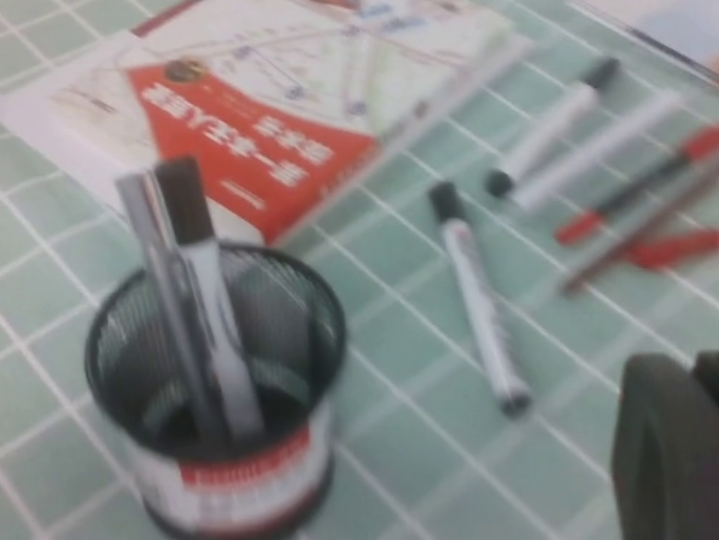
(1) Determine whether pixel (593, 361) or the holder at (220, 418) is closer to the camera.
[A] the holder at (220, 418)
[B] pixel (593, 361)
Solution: A
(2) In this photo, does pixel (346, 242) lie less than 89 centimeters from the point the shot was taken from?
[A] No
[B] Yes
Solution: B
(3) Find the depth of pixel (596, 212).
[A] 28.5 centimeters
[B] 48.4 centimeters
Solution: B
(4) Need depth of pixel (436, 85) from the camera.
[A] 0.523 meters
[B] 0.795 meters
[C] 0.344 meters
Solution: A
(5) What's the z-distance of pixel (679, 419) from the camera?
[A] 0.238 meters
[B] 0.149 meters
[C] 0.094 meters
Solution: C
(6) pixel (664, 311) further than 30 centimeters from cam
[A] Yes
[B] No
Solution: A
